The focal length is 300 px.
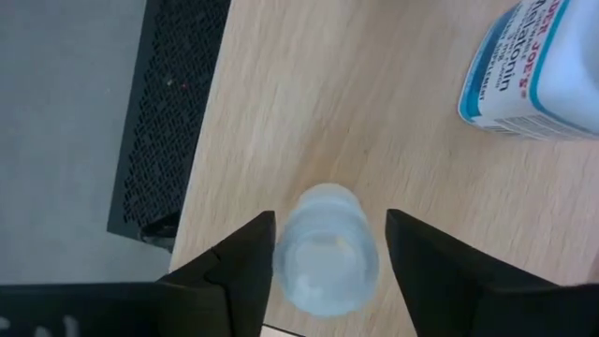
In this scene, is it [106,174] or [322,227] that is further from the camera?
[106,174]

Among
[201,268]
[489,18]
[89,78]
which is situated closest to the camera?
[201,268]

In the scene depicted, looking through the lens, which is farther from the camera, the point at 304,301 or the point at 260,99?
the point at 260,99

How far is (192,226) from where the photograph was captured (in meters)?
0.153

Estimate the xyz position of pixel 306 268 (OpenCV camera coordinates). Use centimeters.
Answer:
(0.1, 2.8, 8.8)

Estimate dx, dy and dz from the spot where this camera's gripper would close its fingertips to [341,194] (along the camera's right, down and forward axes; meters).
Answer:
(0.006, -0.010, 0.017)

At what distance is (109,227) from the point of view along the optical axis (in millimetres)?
879

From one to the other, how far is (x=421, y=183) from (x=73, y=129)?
112.2 centimetres

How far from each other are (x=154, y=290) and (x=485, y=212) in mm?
146

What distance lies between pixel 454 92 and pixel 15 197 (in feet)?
4.318

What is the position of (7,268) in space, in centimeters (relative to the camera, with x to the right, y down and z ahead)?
(-98.5, 32.1, 100.4)

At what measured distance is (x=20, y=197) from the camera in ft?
3.201

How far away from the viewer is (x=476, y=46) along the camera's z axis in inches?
5.21

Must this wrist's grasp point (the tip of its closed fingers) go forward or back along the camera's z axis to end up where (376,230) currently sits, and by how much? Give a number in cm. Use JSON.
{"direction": "forward", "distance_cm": 3.6}

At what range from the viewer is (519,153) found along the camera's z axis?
13.6 centimetres

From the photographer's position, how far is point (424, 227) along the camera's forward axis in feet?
0.294

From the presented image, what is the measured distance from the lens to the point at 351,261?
0.287ft

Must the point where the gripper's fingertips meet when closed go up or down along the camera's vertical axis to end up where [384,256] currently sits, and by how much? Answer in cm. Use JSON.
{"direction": "down", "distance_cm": 2.2}

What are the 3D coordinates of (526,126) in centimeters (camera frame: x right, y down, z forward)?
(7.7, -1.5, 10.3)

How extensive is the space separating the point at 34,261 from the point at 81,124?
0.492 meters

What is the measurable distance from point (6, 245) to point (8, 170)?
252 mm

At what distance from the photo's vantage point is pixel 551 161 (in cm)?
13.5

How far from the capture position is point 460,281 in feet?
0.209

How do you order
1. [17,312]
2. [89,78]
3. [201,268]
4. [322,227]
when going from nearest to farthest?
[17,312]
[201,268]
[322,227]
[89,78]

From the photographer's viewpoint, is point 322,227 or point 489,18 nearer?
point 322,227

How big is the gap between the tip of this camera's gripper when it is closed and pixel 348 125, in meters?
0.053

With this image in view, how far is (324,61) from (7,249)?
134.7 centimetres
